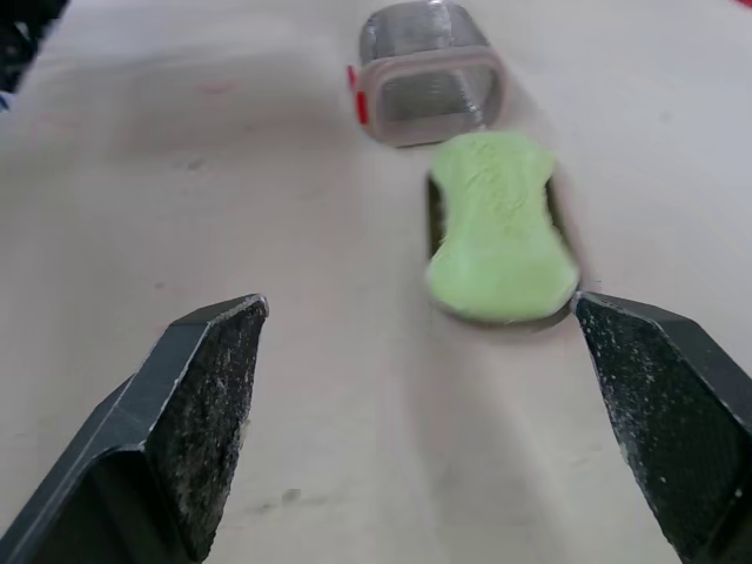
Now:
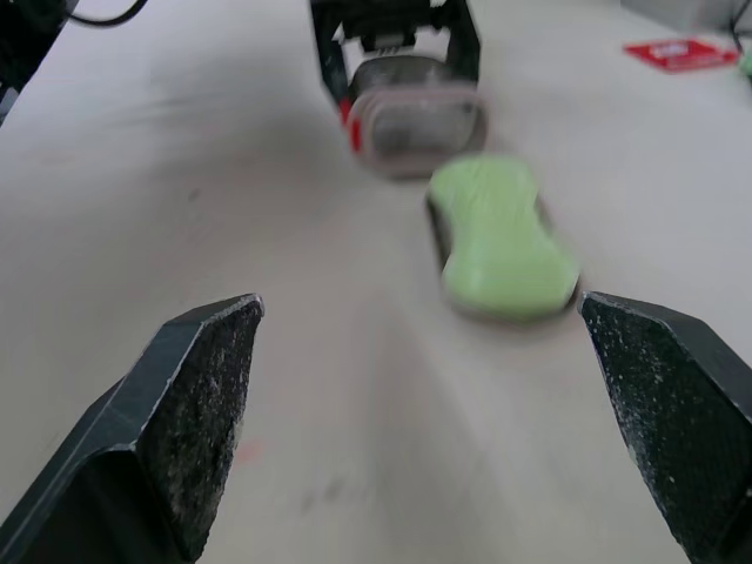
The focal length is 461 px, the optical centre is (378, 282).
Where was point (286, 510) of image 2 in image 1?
[250, 510]
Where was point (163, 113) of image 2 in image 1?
[178, 72]
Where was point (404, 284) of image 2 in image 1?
[397, 275]
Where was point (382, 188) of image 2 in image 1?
[390, 161]
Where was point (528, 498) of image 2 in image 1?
[486, 520]
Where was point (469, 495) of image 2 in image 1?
[428, 510]
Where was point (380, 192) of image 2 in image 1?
[387, 165]
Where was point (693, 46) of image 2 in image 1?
out of view
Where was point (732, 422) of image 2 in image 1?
on the gripper
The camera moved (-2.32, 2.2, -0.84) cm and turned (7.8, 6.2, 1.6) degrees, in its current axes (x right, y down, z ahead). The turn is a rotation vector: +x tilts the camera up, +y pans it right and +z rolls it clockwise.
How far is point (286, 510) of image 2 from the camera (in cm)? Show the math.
In image 1: (250, 510)
Lens distortion: small
Without the rotation = (250, 510) rotated by (-7.8, -6.2, -1.6) degrees = (189, 610)
Shift in y = 610 - 510 = 100 px
Pixels from centre = 610 - 282 = 328 px
Depth = (focal length · move down - pixels from centre · move ahead) / shift = (461 · 2.2 - 328 · (-0.84)) / 100 = (1014.2 - (-275.52)) / 100 = 1289.72 / 100 = 12.9 cm
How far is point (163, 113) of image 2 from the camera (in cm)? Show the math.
In image 1: (178, 72)
Lens distortion: small
Without the rotation = (178, 72) rotated by (-7.8, -6.2, -1.6) degrees = (123, 141)
Shift in x = 123 - 163 = -40 px
Pixels from centre = 123 - 378 = -255 px
Depth = (focal length · move right - pixels from centre · move ahead) / shift = (461 · (-2.32) - (-255) · (-0.84)) / (-40) = (-1069.52 - 214.2) / (-40) = -1283.72 / (-40) = 32.1 cm
